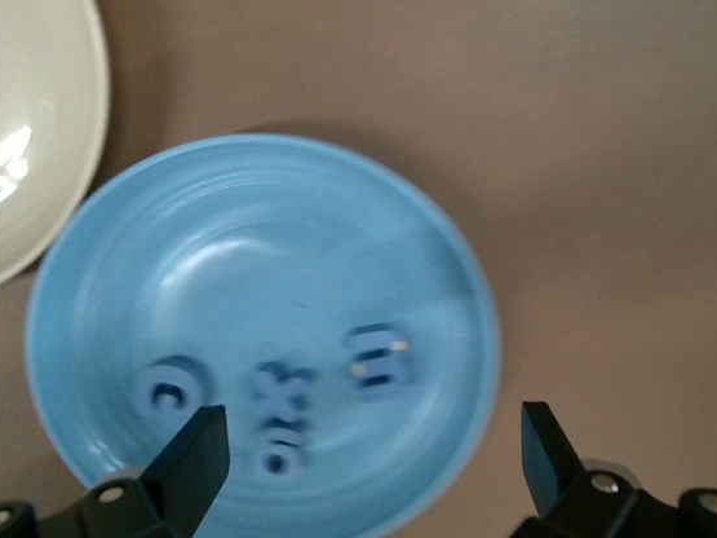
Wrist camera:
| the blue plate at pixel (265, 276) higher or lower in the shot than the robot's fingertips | Higher. |
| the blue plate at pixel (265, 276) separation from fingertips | 9 centimeters. |
